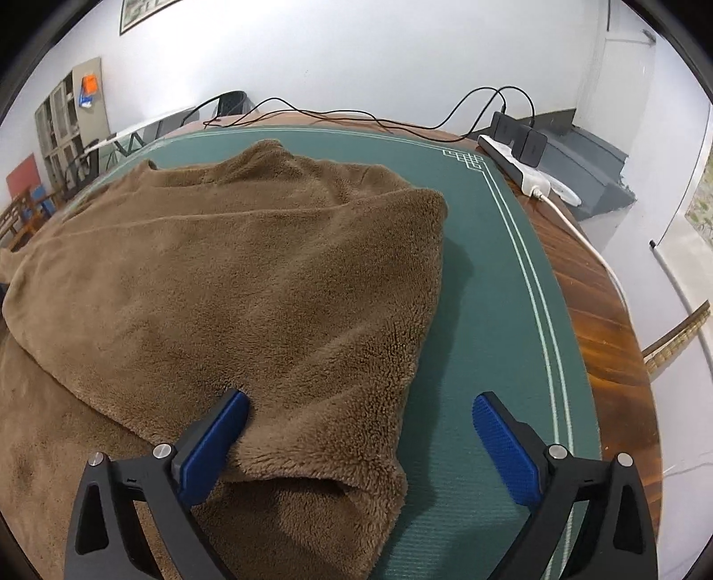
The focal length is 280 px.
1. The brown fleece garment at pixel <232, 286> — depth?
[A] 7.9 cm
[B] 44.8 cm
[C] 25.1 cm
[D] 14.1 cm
D
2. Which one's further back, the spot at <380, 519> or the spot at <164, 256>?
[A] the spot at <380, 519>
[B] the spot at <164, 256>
B
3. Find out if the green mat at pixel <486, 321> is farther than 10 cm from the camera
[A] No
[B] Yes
B
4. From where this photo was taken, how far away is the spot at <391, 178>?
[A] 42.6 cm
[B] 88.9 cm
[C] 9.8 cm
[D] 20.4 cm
D
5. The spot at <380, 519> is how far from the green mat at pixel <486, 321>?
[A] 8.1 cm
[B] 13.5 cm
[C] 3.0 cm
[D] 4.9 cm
B
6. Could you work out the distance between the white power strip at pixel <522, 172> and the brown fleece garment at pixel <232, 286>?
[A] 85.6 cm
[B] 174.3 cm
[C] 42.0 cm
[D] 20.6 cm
C
